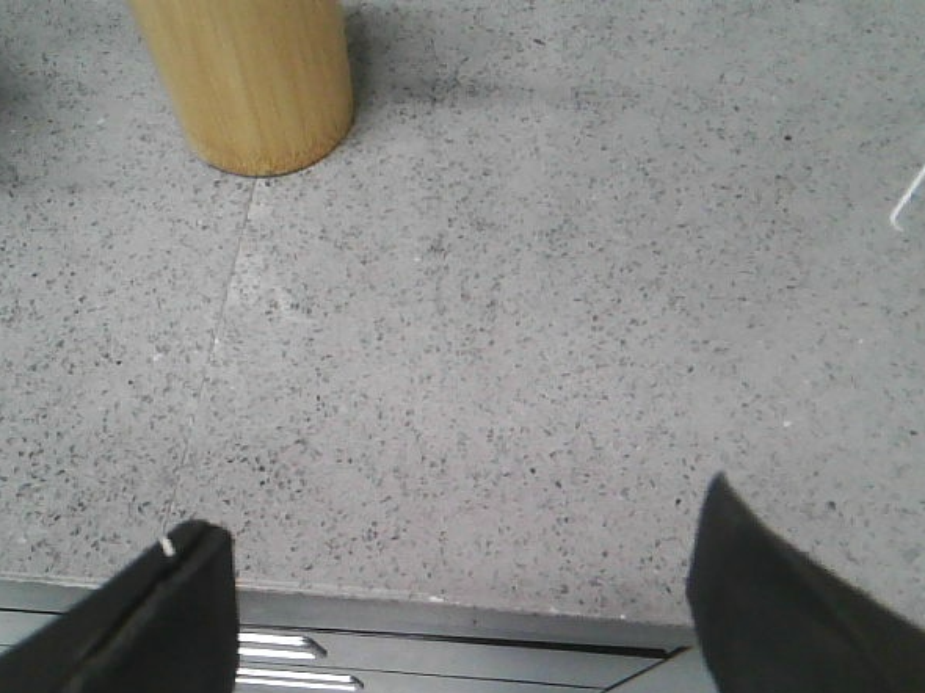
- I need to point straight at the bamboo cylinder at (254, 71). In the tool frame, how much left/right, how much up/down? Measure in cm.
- Left: 7.6 cm and up: 6.9 cm
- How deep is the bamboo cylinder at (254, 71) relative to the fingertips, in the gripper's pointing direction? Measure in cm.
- 21.5 cm
